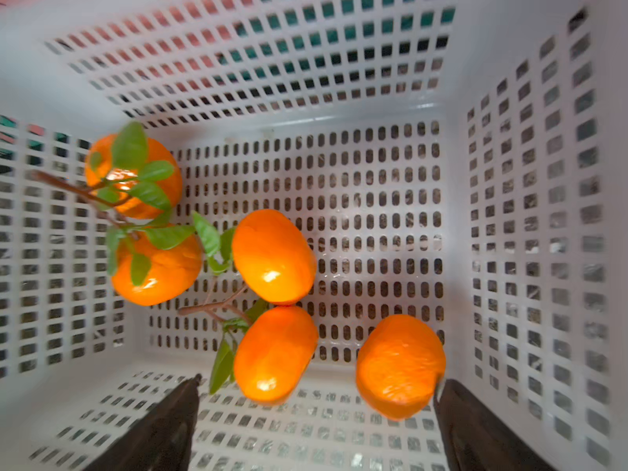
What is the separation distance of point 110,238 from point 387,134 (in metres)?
0.213

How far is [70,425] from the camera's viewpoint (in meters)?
0.177

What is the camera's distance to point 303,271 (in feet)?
0.533

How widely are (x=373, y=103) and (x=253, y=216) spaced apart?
11.9cm

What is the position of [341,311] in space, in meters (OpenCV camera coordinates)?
(0.022, 0.055, 0.203)

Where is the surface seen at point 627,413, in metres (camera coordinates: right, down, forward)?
(0.106, 0.056, 0.087)

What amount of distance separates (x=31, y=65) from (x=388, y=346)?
28.1 centimetres

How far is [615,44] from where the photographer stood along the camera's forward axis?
9.1 centimetres

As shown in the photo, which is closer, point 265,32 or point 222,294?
point 265,32

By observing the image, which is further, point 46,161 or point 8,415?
point 46,161

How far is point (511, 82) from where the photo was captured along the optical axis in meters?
0.138

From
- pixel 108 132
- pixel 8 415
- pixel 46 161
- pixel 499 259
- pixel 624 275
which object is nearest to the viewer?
pixel 624 275

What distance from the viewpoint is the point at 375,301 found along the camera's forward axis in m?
0.197

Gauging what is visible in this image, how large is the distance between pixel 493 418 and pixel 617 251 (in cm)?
7.3

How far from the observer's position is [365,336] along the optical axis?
7.77 inches

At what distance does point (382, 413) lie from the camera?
139 millimetres

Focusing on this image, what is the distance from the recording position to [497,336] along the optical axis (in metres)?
0.150
